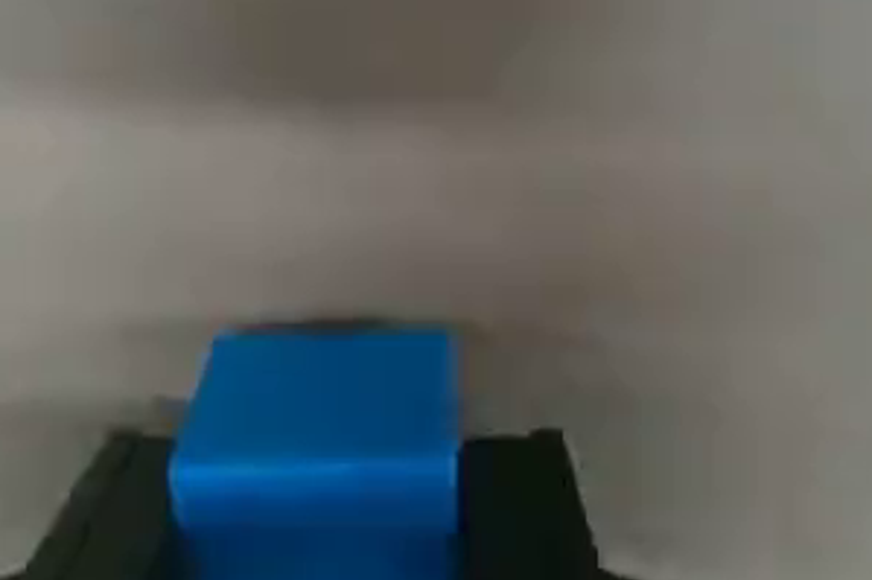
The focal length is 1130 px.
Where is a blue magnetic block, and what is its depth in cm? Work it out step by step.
Location: (319, 514)
Edge pixels: (173, 510), (456, 510)
Size in pixels = 456 - 173 = 283 px
True size ≈ 3.2 cm
Distance = focal length × true size / size in pixels = 1130 × 3.2 / 283 = 12.8 cm
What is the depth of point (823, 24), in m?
0.162
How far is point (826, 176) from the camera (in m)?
0.168
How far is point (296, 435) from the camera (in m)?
0.131
